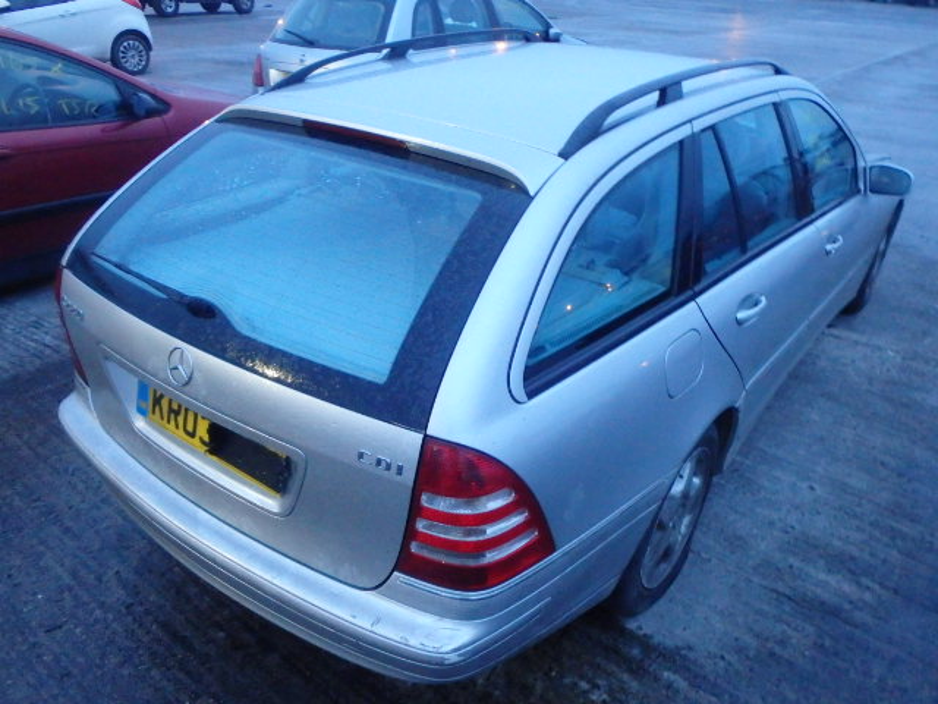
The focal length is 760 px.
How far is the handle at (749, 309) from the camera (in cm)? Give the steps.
Edges: (763, 294), (737, 324)
Actual span ≈ 11.3 cm
Span in pixels = sqrt((763 - 737)^2 + (324 - 294)^2) = 40 px
Distance from the camera = focal length * actual span / span in pixels = 760 * 11.3 / 40 = 214.7 cm
